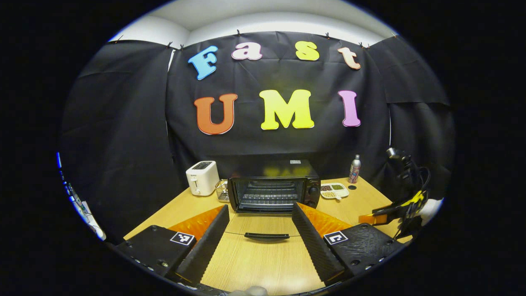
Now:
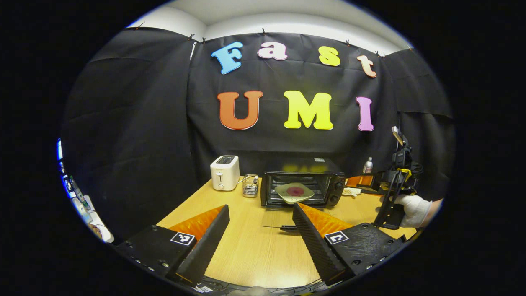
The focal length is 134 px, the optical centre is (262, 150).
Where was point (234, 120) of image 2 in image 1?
[211, 125]
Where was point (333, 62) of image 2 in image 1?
[311, 57]
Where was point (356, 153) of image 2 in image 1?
[342, 151]
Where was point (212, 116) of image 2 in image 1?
[191, 122]
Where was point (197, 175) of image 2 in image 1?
[181, 180]
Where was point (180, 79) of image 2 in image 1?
[159, 89]
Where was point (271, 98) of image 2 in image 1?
[247, 100]
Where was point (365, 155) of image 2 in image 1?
[353, 153]
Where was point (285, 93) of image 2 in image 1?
[260, 94]
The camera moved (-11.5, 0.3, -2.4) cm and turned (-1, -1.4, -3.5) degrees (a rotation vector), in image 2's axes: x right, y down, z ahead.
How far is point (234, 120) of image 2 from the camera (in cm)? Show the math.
Same point in image 1: (211, 125)
Lens distortion: too large to triangulate
Depth by eye ≈ 83.2 cm
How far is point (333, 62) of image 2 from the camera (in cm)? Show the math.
Same point in image 1: (311, 57)
Lens distortion: too large to triangulate
Depth by eye ≈ 67.8 cm
